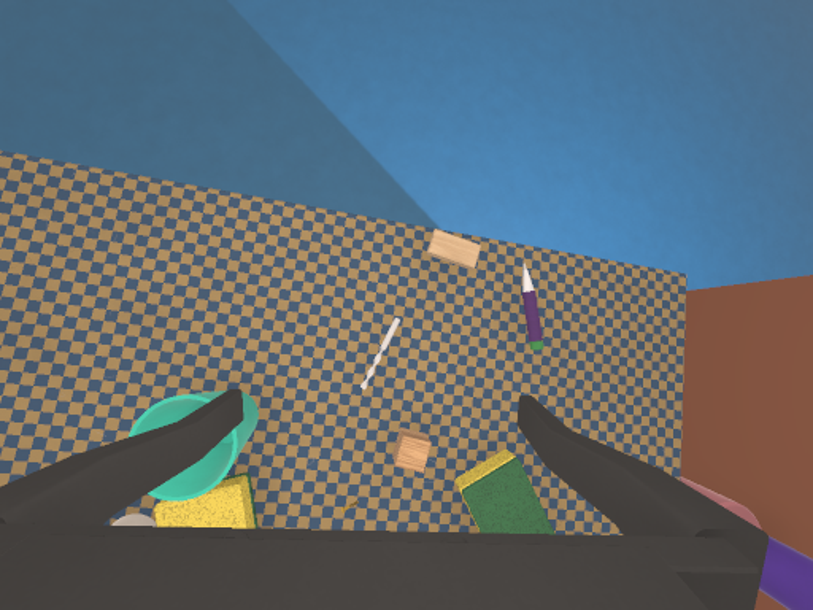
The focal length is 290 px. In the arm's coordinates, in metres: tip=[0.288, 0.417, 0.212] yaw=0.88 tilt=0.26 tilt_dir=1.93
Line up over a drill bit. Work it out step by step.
Drill bit: at (383, 347)
Where the gripper would land: (371, 357)
Offset right in the picture ≈ 0.013 m
Offset up in the picture ≈ 0.011 m
Picture right, in the arm's axes = (cos(yaw), sin(yaw)) = (cos(0.88), sin(0.88)) = (0.637, 0.771)
Picture up, in the arm's axes = (-sin(yaw), cos(yaw)) = (-0.771, 0.637)
Move = offset right · picture right + offset up · picture up = 0.013 · (0.637, 0.771) + 0.011 · (-0.771, 0.637) = (0.000, 0.017) m
Goal = tip + move = (0.288, 0.417) + (0.000, 0.017) = (0.288, 0.434) m
Distance to move = √(0.000² + 0.017²) = 0.017 m
Lined up to begin with (within 0.02 m)? 0.017 < 0.02, so yes
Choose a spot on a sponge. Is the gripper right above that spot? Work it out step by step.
Sponge: at (502, 498)
Where the gripper would land: (371, 357)
Offset right in the picture ≈ 0.136 m
Offset up in the picture ≈ -0.138 m
Picture right, in the arm's axes = (cos(yaw), sin(yaw)) = (cos(0.88), sin(0.88)) = (0.637, 0.771)
Picture up, in the arm's axes = (-sin(yaw), cos(yaw)) = (-0.771, 0.637)
Move = offset right · picture right + offset up · picture up = 0.136 · (0.637, 0.771) + (-0.138) · (-0.771, 0.637) = (0.193, 0.017) m
Goal = tip + move = (0.288, 0.417) + (0.193, 0.017) = (0.481, 0.434) m
Distance to move = √(0.193² + 0.017²) = 0.194 m
Lined up (within 0.02 m)? 0.194 ≥ 0.02, so no
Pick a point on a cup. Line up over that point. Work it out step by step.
Cup: at (213, 461)
Where the gripper would land: (371, 357)
Offset right in the picture ≈ -0.137 m
Offset up in the picture ≈ -0.090 m
Picture right, in the arm's axes = (cos(yaw), sin(yaw)) = (cos(0.88), sin(0.88)) = (0.637, 0.771)
Picture up, in the arm's axes = (-sin(yaw), cos(yaw)) = (-0.771, 0.637)
Move = offset right · picture right + offset up · picture up = -0.137 · (0.637, 0.771) + (-0.090) · (-0.771, 0.637) = (-0.018, -0.163) m
Goal = tip + move = (0.288, 0.417) + (-0.018, -0.163) = (0.270, 0.254) m
Distance to move = √((-0.018)² + (-0.163)²) = 0.164 m
Lined up to begin with (within 0.02 m)? 0.164 ≥ 0.02, so no
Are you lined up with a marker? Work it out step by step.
Marker: at (531, 313)
Where the gripper would land: (371, 357)
Offset right in the picture ≈ 0.181 m
Offset up in the picture ≈ 0.051 m
Picture right, in the arm's axes = (cos(yaw), sin(yaw)) = (cos(0.88), sin(0.88)) = (0.637, 0.771)
Picture up, in the arm's axes = (-sin(yaw), cos(yaw)) = (-0.771, 0.637)
Move = offset right · picture right + offset up · picture up = 0.181 · (0.637, 0.771) + 0.051 · (-0.771, 0.637) = (0.076, 0.172) m
Goal = tip + move = (0.288, 0.417) + (0.076, 0.172) = (0.364, 0.589) m
Distance to move = √(0.076² + 0.172²) = 0.188 m
Lined up (within 0.02 m)? 0.188 ≥ 0.02, so no
